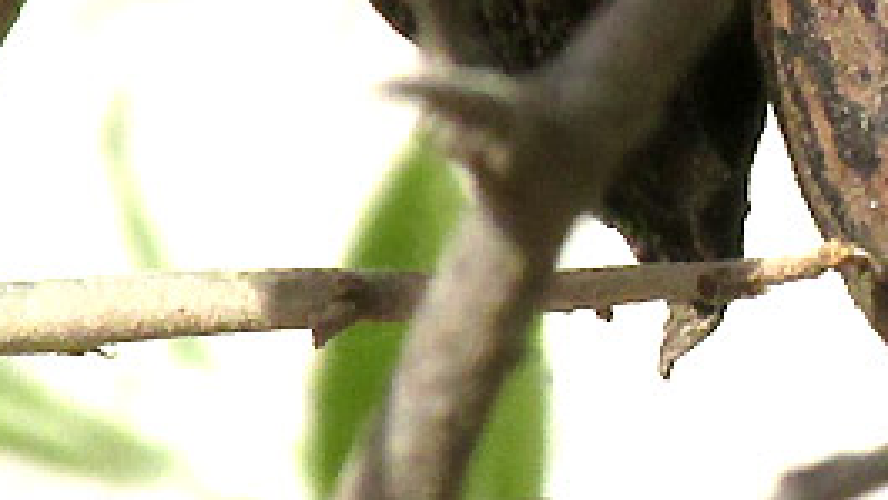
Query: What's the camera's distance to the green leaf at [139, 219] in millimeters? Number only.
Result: 220
